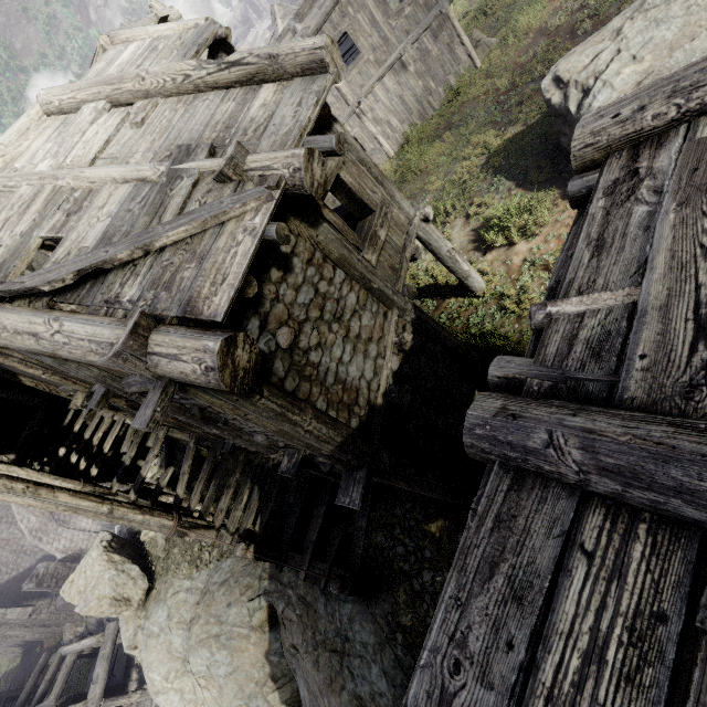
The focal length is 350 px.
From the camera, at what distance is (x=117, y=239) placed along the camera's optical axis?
14.8 feet

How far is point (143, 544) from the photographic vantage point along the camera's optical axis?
15453 mm

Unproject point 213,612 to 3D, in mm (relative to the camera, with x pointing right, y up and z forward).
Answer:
(-4185, -7758, 10586)

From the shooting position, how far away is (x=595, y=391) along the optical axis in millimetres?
1724

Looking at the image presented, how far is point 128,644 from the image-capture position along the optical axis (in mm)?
12828

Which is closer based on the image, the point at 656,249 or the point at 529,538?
the point at 529,538

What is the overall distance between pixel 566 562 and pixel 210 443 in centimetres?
940

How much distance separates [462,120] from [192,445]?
48.6 ft

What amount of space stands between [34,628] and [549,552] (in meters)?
42.9

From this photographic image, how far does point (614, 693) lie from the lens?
1.21m

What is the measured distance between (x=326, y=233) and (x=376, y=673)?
8.10 metres

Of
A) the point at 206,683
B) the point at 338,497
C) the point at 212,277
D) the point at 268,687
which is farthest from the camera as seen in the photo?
the point at 206,683

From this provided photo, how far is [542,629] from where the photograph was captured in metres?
1.44

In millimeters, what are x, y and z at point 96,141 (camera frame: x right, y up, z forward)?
(-4229, 3483, 5820)

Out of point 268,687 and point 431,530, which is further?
point 268,687

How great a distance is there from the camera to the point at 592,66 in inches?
297

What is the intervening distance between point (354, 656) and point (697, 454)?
8.45m

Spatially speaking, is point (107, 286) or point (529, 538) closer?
point (529, 538)

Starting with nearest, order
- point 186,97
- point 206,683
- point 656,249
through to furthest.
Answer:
point 656,249 < point 186,97 < point 206,683

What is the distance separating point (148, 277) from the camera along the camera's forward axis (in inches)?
158

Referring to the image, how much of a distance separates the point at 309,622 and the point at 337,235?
8.58 metres

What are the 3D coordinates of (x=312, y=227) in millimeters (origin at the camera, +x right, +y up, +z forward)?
(-582, 1776, 4965)

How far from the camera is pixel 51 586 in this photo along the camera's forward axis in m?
19.9
